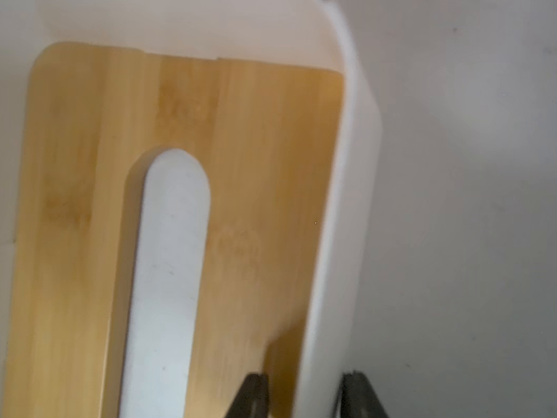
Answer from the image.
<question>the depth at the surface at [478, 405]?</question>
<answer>From where the picture was taken, the surface at [478, 405] is about 94 mm away.</answer>
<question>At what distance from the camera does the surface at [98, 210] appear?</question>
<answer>The distance from the camera to the surface at [98, 210] is 119 mm.</answer>
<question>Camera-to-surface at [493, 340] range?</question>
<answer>Relative to the camera, the surface at [493, 340] sits at a depth of 91 mm.</answer>
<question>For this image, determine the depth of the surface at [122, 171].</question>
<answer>Seen from the camera, the surface at [122, 171] lies at a depth of 115 mm.</answer>
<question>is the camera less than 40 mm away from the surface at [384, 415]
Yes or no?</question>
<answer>no</answer>
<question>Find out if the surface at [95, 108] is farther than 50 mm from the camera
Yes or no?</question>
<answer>yes</answer>
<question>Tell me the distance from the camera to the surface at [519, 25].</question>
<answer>Measured from the camera, the surface at [519, 25] is 82 mm away.</answer>
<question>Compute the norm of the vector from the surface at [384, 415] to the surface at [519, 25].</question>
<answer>A string stretched from the surface at [384, 415] to the surface at [519, 25] would measure 92 mm.</answer>
